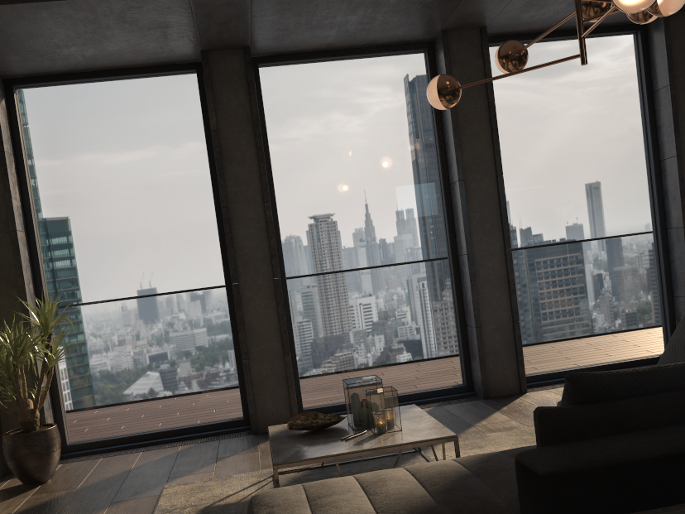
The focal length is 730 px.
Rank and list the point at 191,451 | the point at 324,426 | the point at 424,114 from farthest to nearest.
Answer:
the point at 424,114 > the point at 191,451 > the point at 324,426

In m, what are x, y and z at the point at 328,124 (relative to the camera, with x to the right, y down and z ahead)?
(-0.12, -1.09, 6.16)

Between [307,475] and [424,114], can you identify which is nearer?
[307,475]

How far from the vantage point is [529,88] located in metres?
6.40

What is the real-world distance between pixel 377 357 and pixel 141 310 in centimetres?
198

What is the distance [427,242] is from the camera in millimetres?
6238

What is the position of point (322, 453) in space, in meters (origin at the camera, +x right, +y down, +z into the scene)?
(-0.10, 0.97, 3.55)

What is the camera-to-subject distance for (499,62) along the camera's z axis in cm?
434

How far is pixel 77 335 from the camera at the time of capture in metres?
5.84

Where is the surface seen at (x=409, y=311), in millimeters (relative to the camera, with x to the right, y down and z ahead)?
(567, 466, 6199)

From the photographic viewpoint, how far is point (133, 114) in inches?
235

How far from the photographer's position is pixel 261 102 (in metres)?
6.06

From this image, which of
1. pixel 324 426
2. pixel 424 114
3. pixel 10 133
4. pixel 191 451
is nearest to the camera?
pixel 324 426

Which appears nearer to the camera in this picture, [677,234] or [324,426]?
[324,426]

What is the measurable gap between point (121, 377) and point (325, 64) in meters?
3.05

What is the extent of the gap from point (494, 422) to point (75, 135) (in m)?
3.92

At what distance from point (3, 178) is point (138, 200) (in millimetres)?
989

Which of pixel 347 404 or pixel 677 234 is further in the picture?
pixel 677 234

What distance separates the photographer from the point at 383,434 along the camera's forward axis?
3.79 meters

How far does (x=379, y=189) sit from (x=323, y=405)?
1871mm

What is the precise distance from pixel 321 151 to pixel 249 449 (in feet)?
8.20

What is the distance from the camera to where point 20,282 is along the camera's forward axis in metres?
5.51

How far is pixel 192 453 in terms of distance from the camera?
530 centimetres
